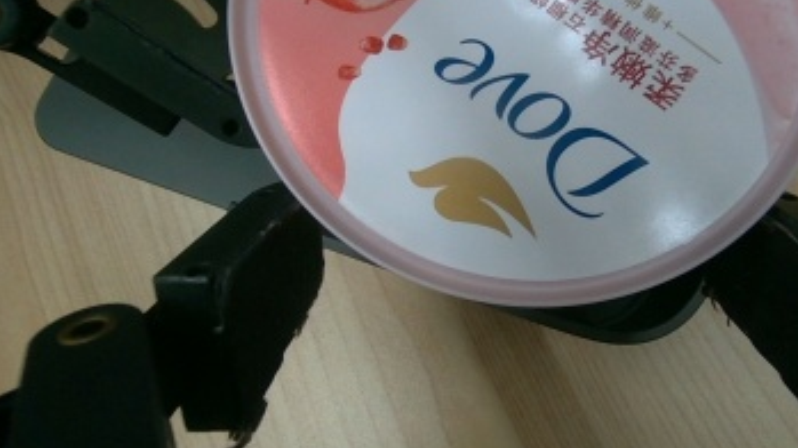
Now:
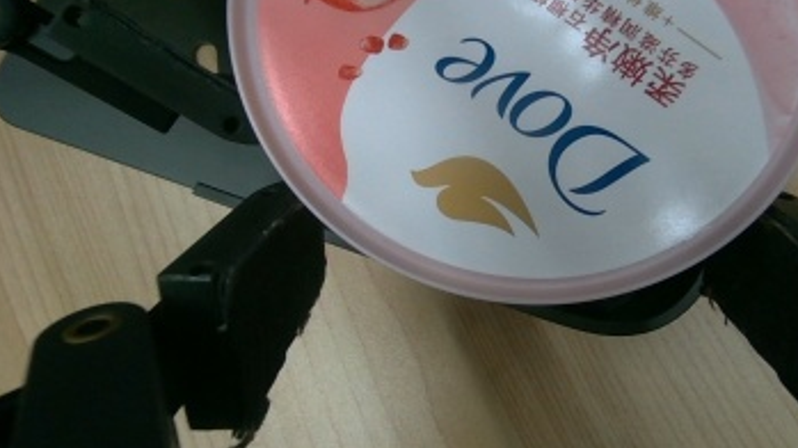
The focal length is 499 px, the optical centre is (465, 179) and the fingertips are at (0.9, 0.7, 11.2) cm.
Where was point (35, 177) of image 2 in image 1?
[71, 197]
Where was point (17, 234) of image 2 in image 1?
[53, 250]
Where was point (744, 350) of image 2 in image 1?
[742, 366]
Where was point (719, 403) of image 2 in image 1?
[718, 418]
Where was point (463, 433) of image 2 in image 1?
[471, 445]
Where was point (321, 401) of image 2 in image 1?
[336, 411]
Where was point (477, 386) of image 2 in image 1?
[485, 399]
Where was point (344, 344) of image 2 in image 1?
[357, 357]
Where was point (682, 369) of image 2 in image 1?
[682, 384]
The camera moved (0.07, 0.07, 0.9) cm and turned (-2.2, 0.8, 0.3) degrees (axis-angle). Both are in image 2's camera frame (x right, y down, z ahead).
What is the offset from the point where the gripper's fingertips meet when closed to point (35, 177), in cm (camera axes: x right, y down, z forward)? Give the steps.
Match in image 1: (71, 197)
Lens distortion: small
With the camera's turn undone = (71, 197) rotated by (2.2, -0.8, -0.3) degrees = (60, 180)
Shift in x = 60 - 35 = 25 px
Pixels from centre = 60 - 465 = -405 px
Depth = (focal length × move right - pixels from centre × move ahead) / shift = (499 × 0.07 - (-405) × 0.9) / 25 = (34.93 - (-364.5)) / 25 = 399.43 / 25 = 16.0 cm
Right of the camera ≈ -14.0 cm
Down from the camera ≈ -0.1 cm
Offset = (right, down, depth) - fingertips = (-14.0, -0.1, 16.0) - (0.9, 0.7, 11.2) = (-14.9, -0.8, 4.8) cm
If I closed now, would that point be between the fingertips? no
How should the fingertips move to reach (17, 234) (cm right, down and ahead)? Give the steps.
Match in image 1: (53, 250)
Lens distortion: small
With the camera's turn undone = (53, 250) rotated by (2.2, -0.8, -0.3) degrees = (44, 233)
Shift in x = 44 - 17 = 27 px
Pixels from centre = 44 - 465 = -421 px
Depth = (focal length × move right - pixels from centre × move ahead) / shift = (499 × 0.07 - (-421) × 0.9) / 27 = (34.93 - (-378.9)) / 27 = 413.83 / 27 = 15.3 cm
Right of the camera ≈ -13.9 cm
Down from the camera ≈ 1.7 cm
Offset = (right, down, depth) - fingertips = (-13.9, 1.7, 15.3) - (0.9, 0.7, 11.2) = (-14.8, 1.0, 4.1) cm
If I closed now, would that point be between the fingertips? no
